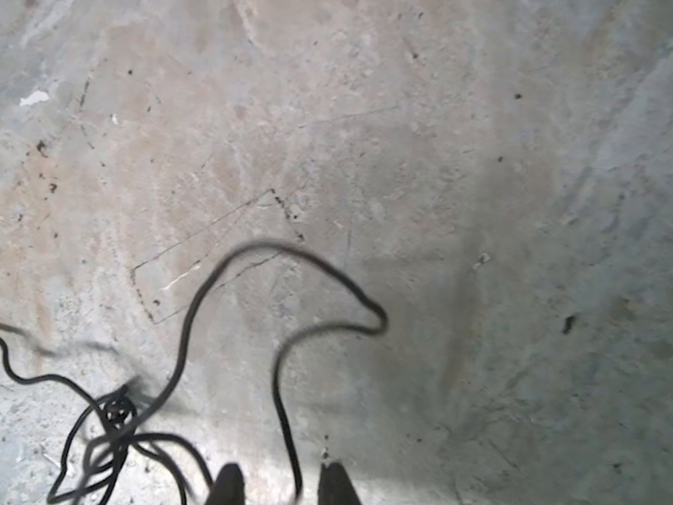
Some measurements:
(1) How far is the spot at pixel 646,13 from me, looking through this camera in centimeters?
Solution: 13.4cm
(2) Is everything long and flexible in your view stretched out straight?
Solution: No, it is curved and looped, with a tangled bunch at the lower left.
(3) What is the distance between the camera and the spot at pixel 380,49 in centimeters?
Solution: 13.8cm
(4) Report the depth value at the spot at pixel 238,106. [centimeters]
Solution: 14.0cm
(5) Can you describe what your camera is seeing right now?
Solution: I see a black cable, partly bunched up at the lower left, over a worn, stained grey surface, with two dark gripper tips at the bottom edge.
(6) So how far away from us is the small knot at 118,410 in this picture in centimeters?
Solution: 14.3cm
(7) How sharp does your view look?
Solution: Somewhat soft and blurry
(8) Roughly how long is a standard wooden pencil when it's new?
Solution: A new standard pencil is about 19 centimetres long.
